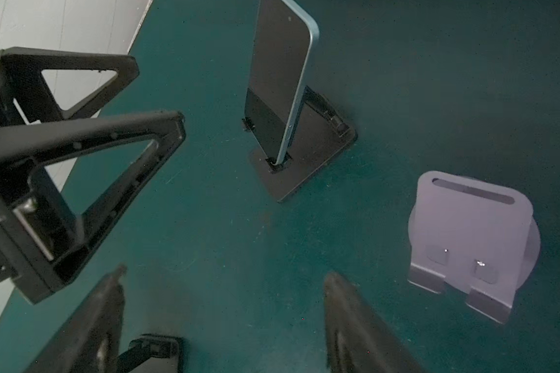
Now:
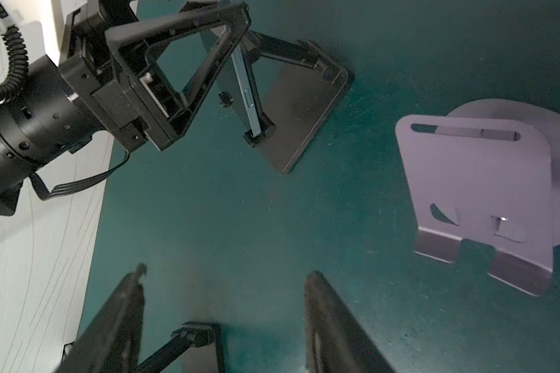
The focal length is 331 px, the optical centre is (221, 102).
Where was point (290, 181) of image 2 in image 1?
[284, 212]
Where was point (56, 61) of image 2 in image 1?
moved
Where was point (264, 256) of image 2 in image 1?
[246, 277]
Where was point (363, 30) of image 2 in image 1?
[371, 100]
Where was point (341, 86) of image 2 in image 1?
[347, 140]
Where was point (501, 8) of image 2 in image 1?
[481, 112]
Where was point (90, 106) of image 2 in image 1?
moved
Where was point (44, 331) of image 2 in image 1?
out of view
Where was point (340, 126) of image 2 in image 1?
[340, 173]
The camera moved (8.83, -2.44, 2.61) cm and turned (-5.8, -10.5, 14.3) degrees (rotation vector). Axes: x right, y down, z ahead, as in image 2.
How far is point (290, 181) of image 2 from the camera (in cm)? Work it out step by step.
Match in image 1: (284, 212)
Lens distortion: small, but non-square pixels can throw off triangulation
Depth by eye ~ 32.5 cm
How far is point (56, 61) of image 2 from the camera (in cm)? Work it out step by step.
Match in image 1: it moved, so can't triangulate
Depth by eye ~ 18.4 cm
